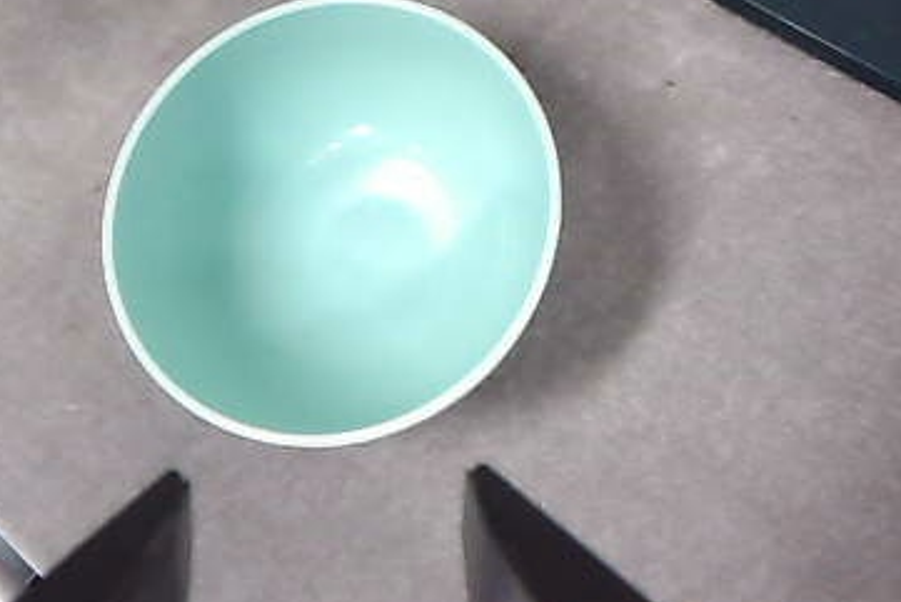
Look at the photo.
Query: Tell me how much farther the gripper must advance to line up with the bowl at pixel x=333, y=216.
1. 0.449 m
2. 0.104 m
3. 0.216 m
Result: 3. 0.216 m
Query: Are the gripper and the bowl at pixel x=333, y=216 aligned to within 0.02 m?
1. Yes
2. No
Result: 2. No
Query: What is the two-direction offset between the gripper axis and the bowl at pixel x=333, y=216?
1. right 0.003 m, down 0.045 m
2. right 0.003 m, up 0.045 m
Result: 1. right 0.003 m, down 0.045 m
